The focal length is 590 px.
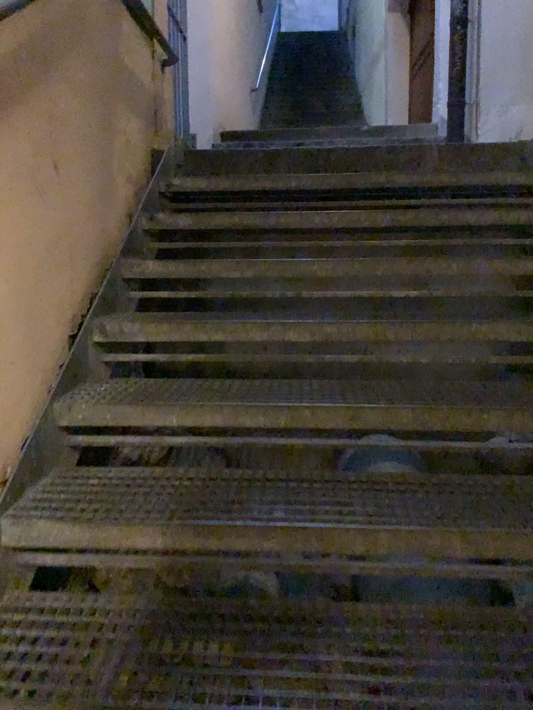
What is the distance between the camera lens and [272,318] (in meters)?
1.80

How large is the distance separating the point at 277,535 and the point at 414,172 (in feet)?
6.55

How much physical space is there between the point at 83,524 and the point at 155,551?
16cm

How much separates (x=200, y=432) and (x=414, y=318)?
0.80 metres

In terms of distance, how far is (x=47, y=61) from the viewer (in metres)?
1.64

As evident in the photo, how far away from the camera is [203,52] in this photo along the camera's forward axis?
4.55 m

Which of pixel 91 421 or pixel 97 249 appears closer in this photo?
pixel 91 421

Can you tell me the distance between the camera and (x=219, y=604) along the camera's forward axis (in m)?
1.27

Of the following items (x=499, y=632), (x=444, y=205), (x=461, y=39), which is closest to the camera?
(x=499, y=632)

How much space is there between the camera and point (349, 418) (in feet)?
4.73

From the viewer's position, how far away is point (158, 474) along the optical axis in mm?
1433

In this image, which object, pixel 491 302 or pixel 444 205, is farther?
pixel 444 205

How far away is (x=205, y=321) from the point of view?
1.74 meters

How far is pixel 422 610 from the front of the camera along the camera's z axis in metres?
1.12

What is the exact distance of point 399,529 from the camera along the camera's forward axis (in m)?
1.15

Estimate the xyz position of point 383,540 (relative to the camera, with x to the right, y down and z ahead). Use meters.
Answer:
(0.23, 0.37, 1.14)

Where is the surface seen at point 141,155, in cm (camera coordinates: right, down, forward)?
(-55, -85, 262)

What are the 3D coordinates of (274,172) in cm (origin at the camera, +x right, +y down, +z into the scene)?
(5, -84, 282)

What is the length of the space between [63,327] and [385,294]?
0.99 m

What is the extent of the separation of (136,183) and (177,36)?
7.64ft

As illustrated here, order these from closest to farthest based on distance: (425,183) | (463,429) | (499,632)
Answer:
(499,632)
(463,429)
(425,183)

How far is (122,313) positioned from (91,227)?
333 millimetres
